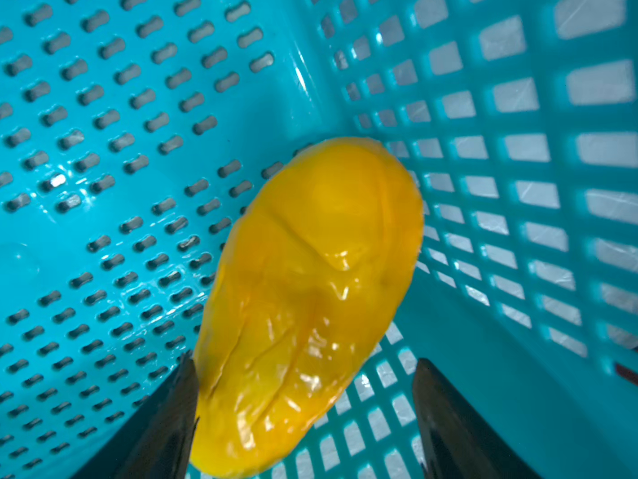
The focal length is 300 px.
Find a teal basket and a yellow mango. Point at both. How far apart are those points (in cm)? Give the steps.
Teal basket: at (71, 127), depth: about 11.1 cm
Yellow mango: at (304, 304), depth: about 8.6 cm
Offset across the image: about 10.1 cm
Depth offset = 11.1 - 8.6 = 2.5 cm
Straight-line distance = sqrt(offset across the image^2 + depth offset^2) = sqrt(10.1^2 + 2.5^2) = 10.4 cm
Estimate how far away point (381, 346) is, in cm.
13.2
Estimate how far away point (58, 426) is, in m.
0.14
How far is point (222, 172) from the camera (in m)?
0.13
